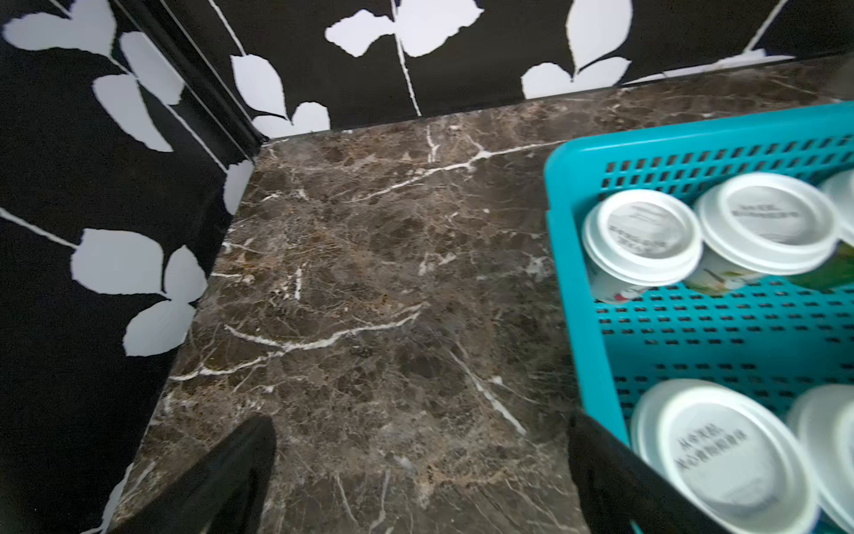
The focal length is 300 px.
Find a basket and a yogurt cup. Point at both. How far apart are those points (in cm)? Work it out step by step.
Basket: pixel (766, 340), depth ≈ 23.2 cm
Yogurt cup: pixel (642, 241), depth ≈ 21.7 cm
Offset in the image plane ≈ 12.9 cm
Depth offset = 23.2 − 21.7 = 1.5 cm
Distance = √(offset in the image plane² + depth offset²) = √(12.9² + 1.5²) = 13.0 cm
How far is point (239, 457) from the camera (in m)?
0.079
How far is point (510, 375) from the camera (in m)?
0.259
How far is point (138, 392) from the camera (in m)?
0.341
